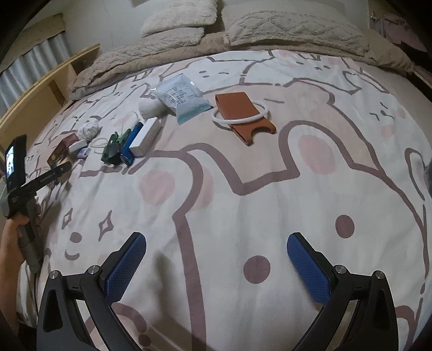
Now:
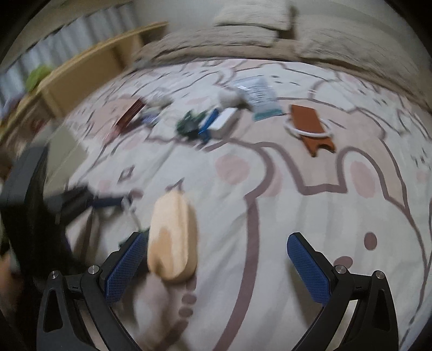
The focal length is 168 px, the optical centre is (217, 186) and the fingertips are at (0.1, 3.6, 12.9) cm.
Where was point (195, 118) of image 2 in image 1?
[120, 139]
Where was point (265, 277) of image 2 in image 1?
[215, 306]
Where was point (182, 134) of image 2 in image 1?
[108, 160]
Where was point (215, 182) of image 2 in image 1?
[141, 207]
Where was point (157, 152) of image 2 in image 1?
[89, 187]
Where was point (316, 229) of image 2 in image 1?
[267, 233]
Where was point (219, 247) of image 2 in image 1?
[154, 283]
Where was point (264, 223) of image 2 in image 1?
[198, 242]
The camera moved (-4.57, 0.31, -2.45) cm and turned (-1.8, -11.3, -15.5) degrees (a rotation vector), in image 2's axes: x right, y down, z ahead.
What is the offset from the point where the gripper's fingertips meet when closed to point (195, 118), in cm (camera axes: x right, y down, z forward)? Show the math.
In image 1: (120, 139)
Lens distortion: too large to triangulate
Estimated depth ≈ 27.9 cm
Right of the camera ≈ -4.0 cm
Down from the camera ≈ -12.1 cm
Offset = (right, down, depth) - fingertips = (-4.0, -12.1, 27.9) - (0.1, 3.6, 12.9) = (-4.1, -15.7, 15.0) cm
Between the fingers? no
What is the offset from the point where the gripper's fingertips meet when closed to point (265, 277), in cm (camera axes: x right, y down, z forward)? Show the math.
In image 1: (215, 306)
Lens distortion: too large to triangulate
Estimated depth ≈ 12.2 cm
Right of the camera ≈ 4.1 cm
Down from the camera ≈ 7.8 cm
Offset = (right, down, depth) - fingertips = (4.1, 7.8, 12.2) - (0.1, 3.6, 12.9) = (4.0, 4.2, -0.7) cm
Between the fingers? no
